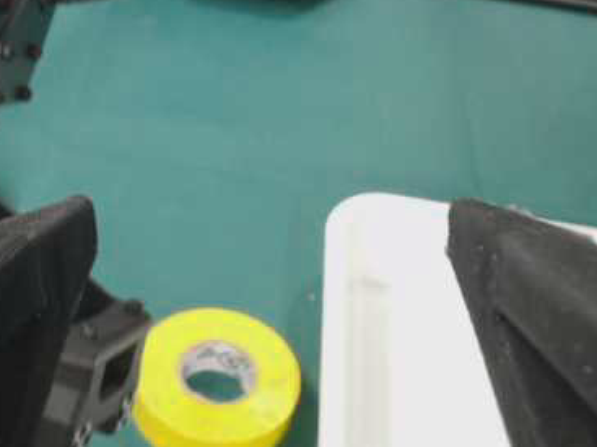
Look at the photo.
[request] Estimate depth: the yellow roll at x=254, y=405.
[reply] As far as I can tell, the yellow roll at x=254, y=405 is 444 millimetres from the camera.
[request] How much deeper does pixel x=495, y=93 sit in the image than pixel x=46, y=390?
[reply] The difference in camera distance, pixel x=495, y=93 minus pixel x=46, y=390, is 541 millimetres.
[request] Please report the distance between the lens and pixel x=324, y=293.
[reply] The range from the camera to pixel x=324, y=293 is 474 millimetres.
